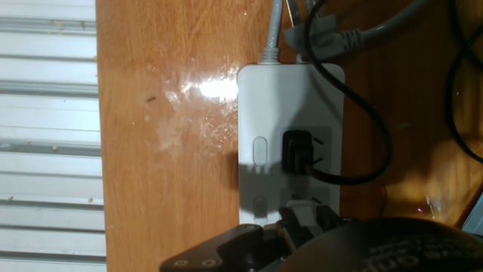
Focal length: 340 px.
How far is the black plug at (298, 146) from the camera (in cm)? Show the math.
Real size: about 2.9 cm
Edge pixels: (298, 130), (298, 174)
Size in pixels = 174 - 130 = 44 px
Depth = focal length * real size / size in pixels = 340 * 2.9 / 44 = 22.4 cm
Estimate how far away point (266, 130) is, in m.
0.225
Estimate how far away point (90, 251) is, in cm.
28.2
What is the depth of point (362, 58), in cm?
24.7
